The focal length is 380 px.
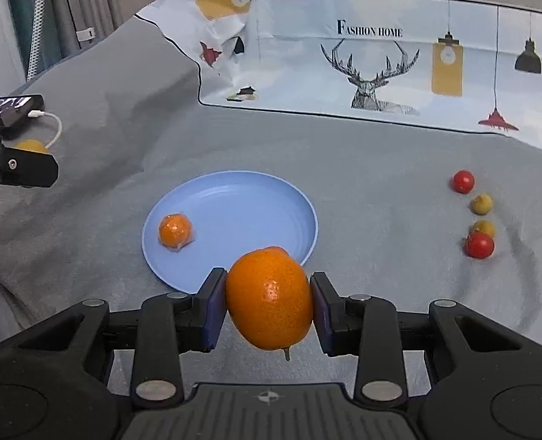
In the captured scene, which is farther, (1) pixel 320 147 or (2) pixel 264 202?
(1) pixel 320 147

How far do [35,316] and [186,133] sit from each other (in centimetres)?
37.9

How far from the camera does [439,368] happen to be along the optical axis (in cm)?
7.6

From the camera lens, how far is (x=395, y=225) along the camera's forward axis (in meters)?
0.445

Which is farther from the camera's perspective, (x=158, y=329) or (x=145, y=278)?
(x=145, y=278)

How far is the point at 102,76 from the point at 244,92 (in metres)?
0.308

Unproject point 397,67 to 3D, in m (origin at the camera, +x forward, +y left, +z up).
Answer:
(0.667, -0.243, 0.288)

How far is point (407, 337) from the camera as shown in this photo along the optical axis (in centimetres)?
9.2

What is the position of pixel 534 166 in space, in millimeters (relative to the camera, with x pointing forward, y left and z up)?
(492, -409, 75)

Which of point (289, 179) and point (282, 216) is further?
point (289, 179)

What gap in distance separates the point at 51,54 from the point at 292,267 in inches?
39.58

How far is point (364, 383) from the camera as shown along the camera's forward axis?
63mm

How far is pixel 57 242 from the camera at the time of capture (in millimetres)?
402

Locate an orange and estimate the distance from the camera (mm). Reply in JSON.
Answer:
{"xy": [267, 298], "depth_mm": 124}

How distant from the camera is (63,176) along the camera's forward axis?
1.321 feet

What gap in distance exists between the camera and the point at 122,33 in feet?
1.798

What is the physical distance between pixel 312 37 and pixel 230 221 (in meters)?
0.446

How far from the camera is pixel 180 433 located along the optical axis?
49mm
